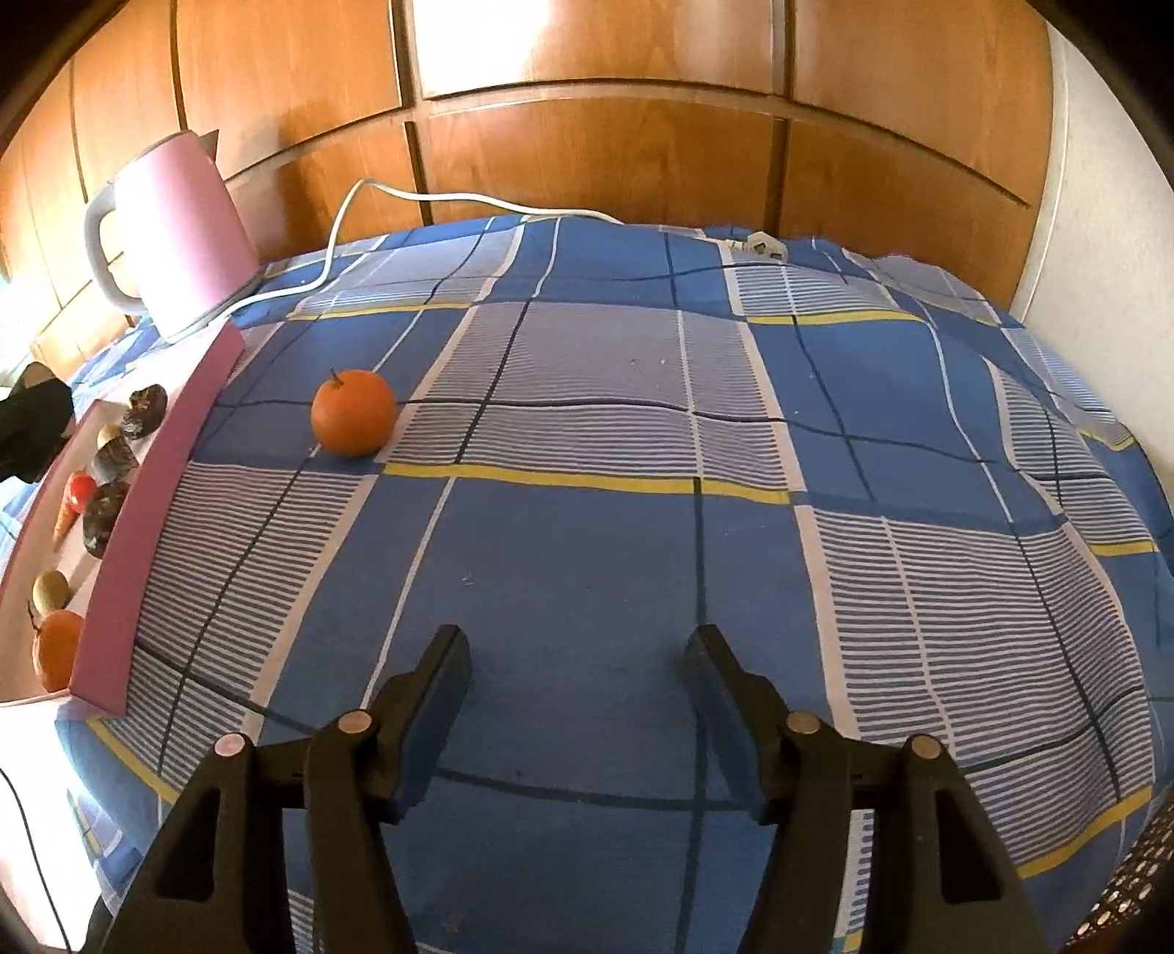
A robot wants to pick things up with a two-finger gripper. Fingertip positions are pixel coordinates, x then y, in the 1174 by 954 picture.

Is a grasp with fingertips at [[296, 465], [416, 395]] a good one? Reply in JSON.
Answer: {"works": true}

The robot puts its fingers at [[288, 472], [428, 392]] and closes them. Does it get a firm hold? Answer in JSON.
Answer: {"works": true}

